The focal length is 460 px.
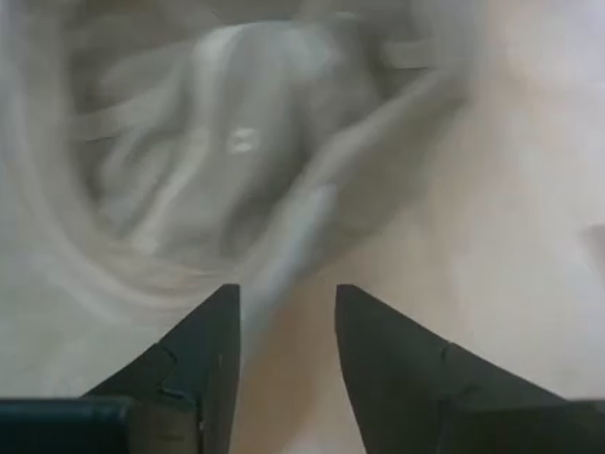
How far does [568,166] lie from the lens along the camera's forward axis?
16.0 cm

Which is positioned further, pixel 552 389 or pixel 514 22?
pixel 514 22

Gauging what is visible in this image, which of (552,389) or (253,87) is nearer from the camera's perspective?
(552,389)

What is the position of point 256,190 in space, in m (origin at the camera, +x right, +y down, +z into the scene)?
(-0.018, -0.013, 0.169)

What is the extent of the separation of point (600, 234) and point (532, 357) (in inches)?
1.70

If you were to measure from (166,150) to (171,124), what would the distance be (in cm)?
1.1

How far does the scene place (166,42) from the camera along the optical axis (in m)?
0.21

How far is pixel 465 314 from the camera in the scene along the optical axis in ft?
0.48

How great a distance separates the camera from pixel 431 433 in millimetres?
65

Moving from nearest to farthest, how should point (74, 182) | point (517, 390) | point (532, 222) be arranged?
1. point (517, 390)
2. point (532, 222)
3. point (74, 182)

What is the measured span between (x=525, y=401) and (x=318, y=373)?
0.09m

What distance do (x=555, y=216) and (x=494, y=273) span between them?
0.03 meters

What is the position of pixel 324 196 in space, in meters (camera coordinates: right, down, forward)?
(0.007, -0.011, 0.166)

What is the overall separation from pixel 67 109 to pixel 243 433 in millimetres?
155

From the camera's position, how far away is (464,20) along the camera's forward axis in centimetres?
19.9

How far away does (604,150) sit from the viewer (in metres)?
0.16

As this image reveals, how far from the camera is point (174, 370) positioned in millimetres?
63

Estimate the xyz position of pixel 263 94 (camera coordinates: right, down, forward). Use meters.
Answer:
(-0.015, -0.048, 0.169)

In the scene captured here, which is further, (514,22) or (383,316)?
(514,22)

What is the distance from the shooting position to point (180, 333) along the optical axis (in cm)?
7.6

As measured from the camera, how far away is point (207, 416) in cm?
6.3

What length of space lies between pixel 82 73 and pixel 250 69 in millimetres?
90

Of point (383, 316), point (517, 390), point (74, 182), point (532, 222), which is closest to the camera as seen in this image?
point (517, 390)
